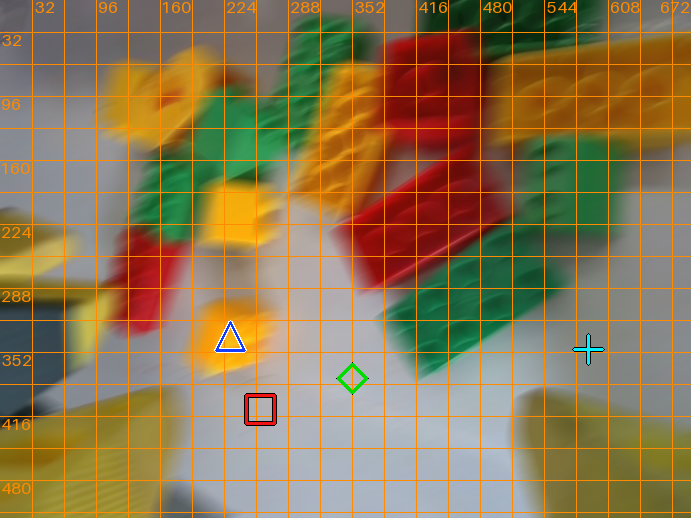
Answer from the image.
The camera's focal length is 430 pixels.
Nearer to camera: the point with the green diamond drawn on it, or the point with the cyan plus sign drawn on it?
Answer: The point with the cyan plus sign drawn on it.
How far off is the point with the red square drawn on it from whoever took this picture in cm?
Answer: 23.2 cm.
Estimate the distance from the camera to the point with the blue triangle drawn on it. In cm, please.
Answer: 20.7 cm.
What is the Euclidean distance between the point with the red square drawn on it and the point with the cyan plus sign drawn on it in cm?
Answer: 16.4 cm.
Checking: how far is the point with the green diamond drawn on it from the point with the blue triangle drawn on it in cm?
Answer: 6.3 cm.
